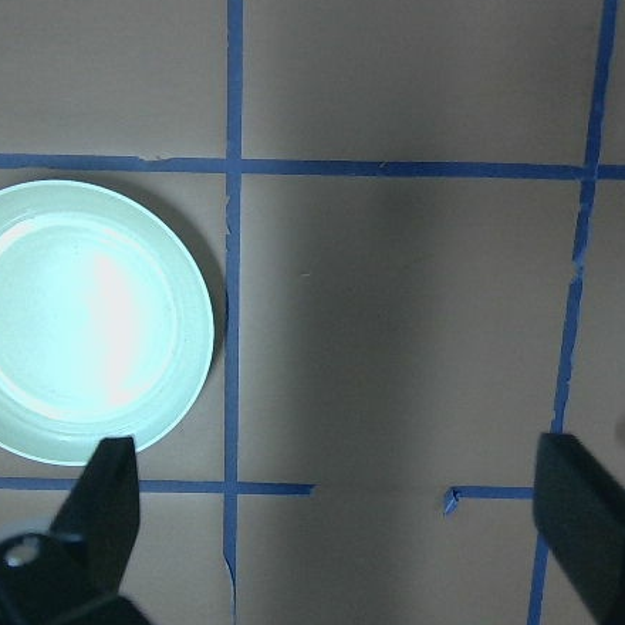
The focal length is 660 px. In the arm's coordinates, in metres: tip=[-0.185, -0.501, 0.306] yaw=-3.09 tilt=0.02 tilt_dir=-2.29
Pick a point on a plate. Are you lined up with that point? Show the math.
Plate: at (66, 311)
Spot straight below the gripper: (307, 266)
Offset right in the picture ≈ -0.170 m
Offset up in the picture ≈ -0.029 m
Picture right, in the arm's axes = (cos(yaw), sin(yaw)) = (cos(-3.09), sin(-3.09)) = (-0.999, -0.052)
Picture up, in the arm's axes = (-sin(yaw), cos(yaw)) = (0.052, -0.999)
Move = offset right × picture right + offset up × picture up = -0.170 × (-0.999, -0.052) + (-0.029) × (0.052, -0.999) = (0.168, 0.038) m
New position = tip + move = (-0.185, -0.501) + (0.168, 0.038) = (-0.017, -0.463) m
Distance to move = √(0.168² + 0.038²) = 0.172 m
Lined up (within 0.02 m)? 0.172 ≥ 0.02, so no
